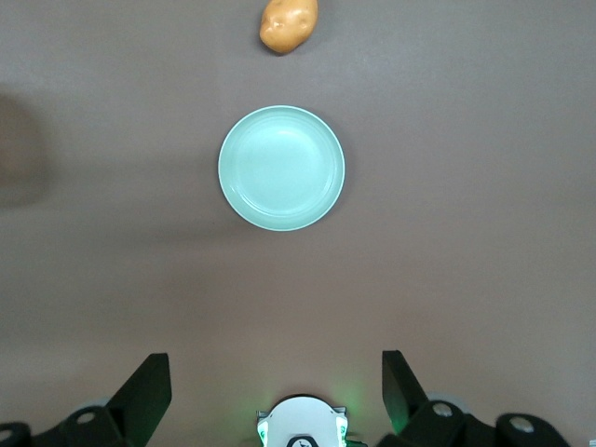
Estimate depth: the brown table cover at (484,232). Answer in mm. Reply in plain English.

The camera is separated from the brown table cover at (484,232) by 629 millimeters.

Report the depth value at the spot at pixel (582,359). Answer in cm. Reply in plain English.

The spot at pixel (582,359) appears at a camera distance of 72.7 centimeters.

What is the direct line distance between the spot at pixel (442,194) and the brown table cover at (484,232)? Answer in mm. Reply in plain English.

The 3D distance between the spot at pixel (442,194) and the brown table cover at (484,232) comes to 109 millimeters.

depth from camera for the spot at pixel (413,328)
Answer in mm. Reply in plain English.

The spot at pixel (413,328) lies at roughly 688 millimeters from the camera.

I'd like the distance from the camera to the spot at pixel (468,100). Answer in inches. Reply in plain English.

In this image, the depth of the spot at pixel (468,100) is roughly 21.9 inches.

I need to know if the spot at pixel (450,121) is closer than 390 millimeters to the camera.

No

